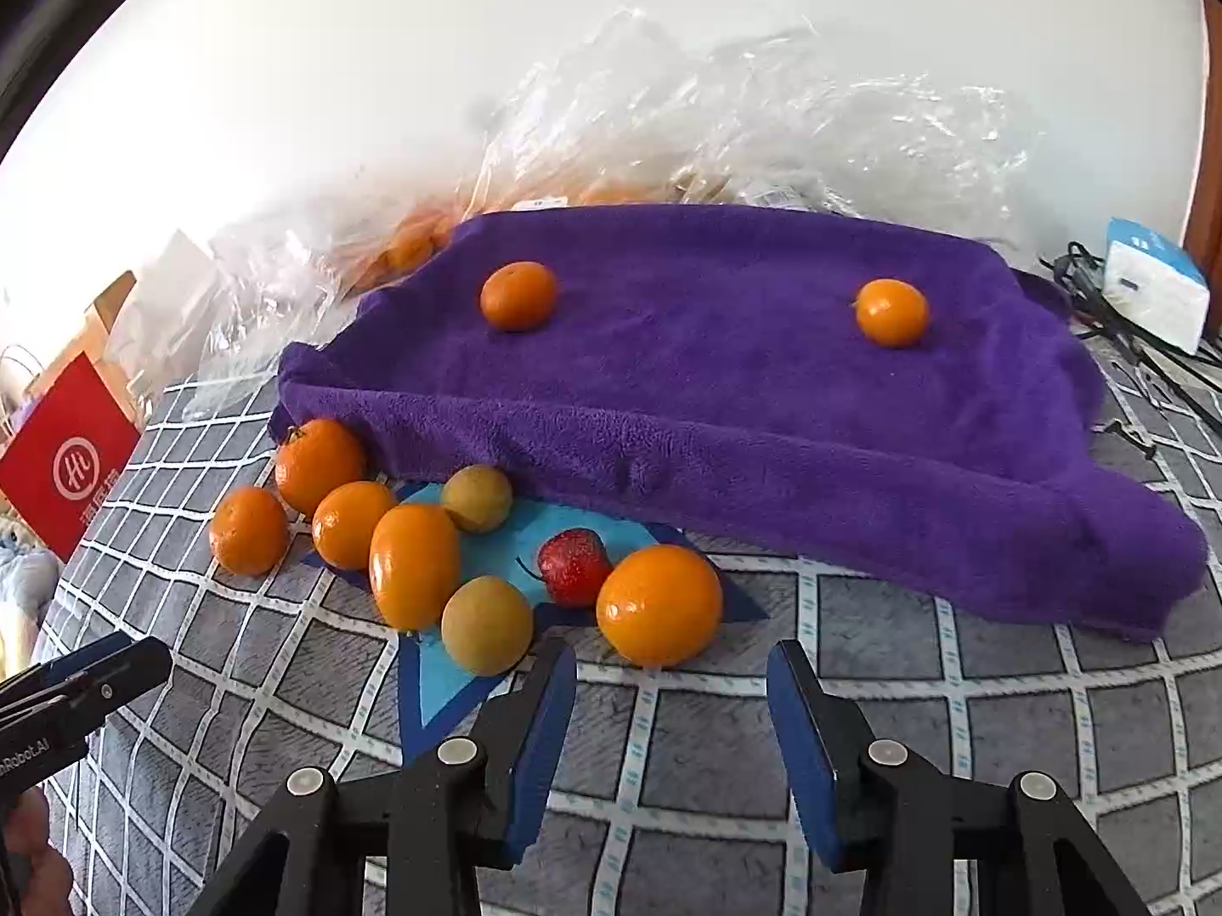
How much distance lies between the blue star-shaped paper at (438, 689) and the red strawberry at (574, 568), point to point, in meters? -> approximately 0.056 meters
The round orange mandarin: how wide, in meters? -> approximately 0.033 meters
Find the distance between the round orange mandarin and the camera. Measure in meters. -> approximately 0.128 meters
